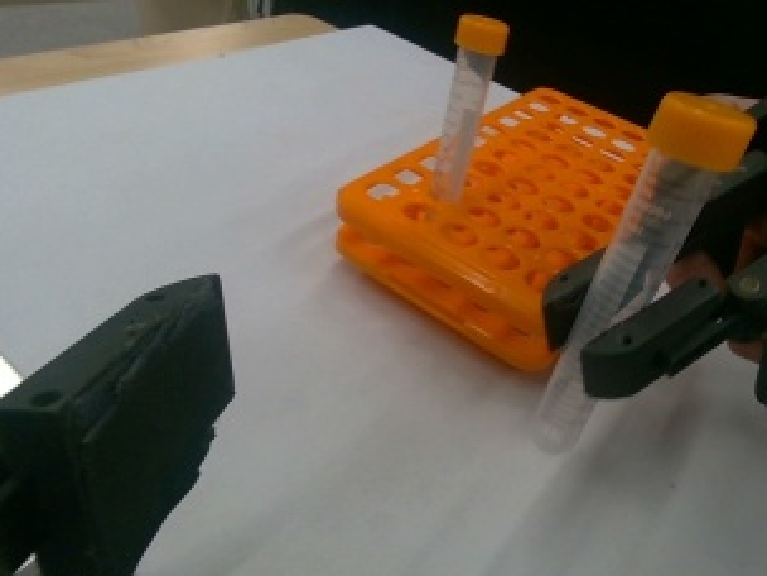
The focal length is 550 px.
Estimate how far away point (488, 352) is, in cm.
26.9
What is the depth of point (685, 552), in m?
0.211
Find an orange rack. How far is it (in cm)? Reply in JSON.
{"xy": [468, 256], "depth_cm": 24.1}
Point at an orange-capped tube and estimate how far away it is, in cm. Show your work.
Position in the image: (483, 34)
Edge pixels: (440, 200), (485, 19)
Apparent size = √((485 − 440)² + (200 − 19)²) = 187 px
Real size ≈ 8.3 cm
Distance = focal length × real size ÷ apparent size = 550 × 8.3 ÷ 187 = 24.4 cm
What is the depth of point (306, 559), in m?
0.181
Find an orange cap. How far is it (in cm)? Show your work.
Position in the image: (702, 130)
Edge pixels: (657, 114), (746, 150)
Apparent size = √((746 − 657)² + (150 − 114)²) = 96 px
Real size ≈ 2.0 cm
Distance = focal length × real size ÷ apparent size = 550 × 2.0 ÷ 96 = 11.5 cm
